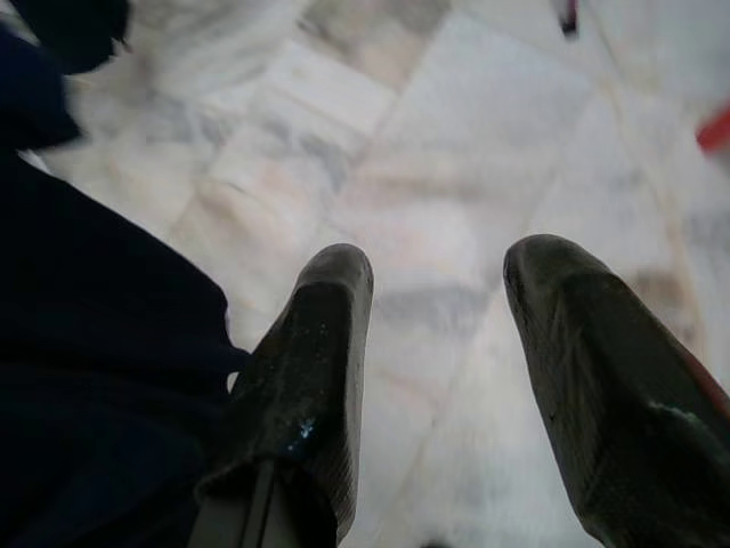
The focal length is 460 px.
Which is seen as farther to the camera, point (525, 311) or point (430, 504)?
point (430, 504)

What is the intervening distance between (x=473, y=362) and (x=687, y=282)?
340 millimetres

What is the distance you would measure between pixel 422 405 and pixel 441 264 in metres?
0.224

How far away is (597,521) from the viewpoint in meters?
0.064

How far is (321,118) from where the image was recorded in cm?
88.8

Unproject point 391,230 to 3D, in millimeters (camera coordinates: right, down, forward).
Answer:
(43, -69, 785)

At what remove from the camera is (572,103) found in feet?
2.668

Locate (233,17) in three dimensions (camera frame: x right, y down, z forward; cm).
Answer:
(-30.3, -57.4, 103.5)

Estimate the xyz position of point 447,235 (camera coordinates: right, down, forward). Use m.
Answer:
(0.134, -0.058, 0.763)

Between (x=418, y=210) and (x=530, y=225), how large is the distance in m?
0.186

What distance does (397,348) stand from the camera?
0.721m

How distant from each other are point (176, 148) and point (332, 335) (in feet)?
3.233

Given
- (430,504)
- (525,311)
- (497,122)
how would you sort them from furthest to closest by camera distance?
(497,122) → (430,504) → (525,311)

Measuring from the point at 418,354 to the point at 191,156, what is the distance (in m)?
0.596

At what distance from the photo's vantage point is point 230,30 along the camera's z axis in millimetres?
1023

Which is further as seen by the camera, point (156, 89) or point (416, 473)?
point (156, 89)

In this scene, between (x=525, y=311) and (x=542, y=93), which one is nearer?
(x=525, y=311)

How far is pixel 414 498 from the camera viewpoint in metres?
0.646

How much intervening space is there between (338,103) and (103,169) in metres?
0.509

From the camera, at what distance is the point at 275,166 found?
0.873 m

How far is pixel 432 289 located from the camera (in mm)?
738

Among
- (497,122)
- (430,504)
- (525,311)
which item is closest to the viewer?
(525,311)

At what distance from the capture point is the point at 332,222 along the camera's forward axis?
81.2 cm
